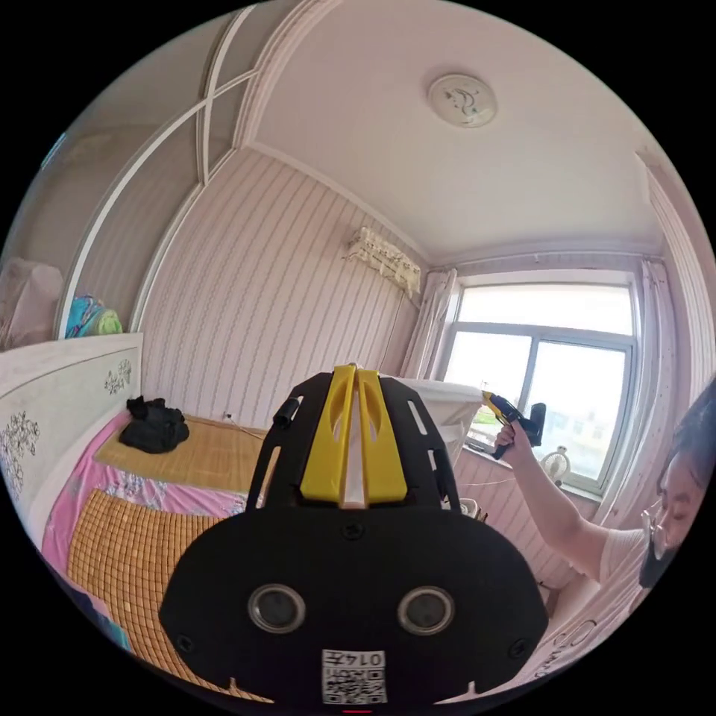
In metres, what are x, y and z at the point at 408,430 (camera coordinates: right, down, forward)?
(0.019, 0.026, 0.081)

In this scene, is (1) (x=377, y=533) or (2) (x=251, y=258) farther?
(2) (x=251, y=258)

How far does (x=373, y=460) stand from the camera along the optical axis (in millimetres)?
70

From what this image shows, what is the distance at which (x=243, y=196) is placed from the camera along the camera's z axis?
3.699 feet

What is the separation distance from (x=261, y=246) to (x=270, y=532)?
68.91 inches

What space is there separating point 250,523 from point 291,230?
1855 mm

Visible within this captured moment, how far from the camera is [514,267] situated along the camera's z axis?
1.693 meters

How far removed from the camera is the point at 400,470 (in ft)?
0.221

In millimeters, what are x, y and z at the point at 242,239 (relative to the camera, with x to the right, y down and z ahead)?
(-882, -928, 1229)

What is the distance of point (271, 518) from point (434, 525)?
4.5cm

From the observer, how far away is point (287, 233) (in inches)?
55.44

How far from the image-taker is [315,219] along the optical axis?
1.497 meters

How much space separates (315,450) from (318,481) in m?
0.012

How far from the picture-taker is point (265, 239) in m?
1.327

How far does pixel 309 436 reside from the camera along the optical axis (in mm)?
76

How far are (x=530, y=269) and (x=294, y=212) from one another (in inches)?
88.49

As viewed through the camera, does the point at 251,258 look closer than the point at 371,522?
No

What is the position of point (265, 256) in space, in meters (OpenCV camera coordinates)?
(-0.727, -0.826, 1.368)

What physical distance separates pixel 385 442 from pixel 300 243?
71.34 inches

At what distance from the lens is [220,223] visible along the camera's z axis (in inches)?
43.37
